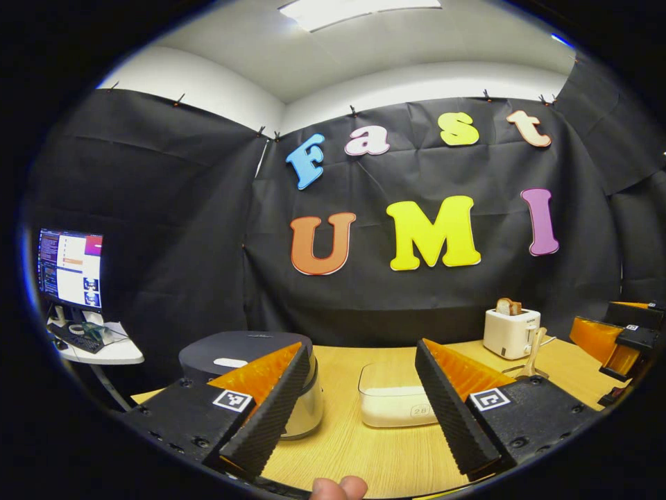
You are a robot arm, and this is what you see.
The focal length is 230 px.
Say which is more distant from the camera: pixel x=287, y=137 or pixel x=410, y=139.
pixel x=287, y=137

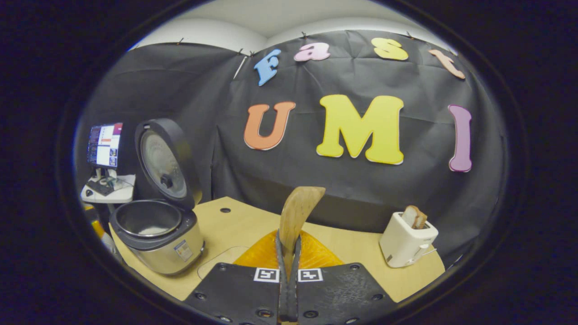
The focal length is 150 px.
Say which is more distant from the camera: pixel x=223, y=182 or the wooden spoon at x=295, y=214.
pixel x=223, y=182

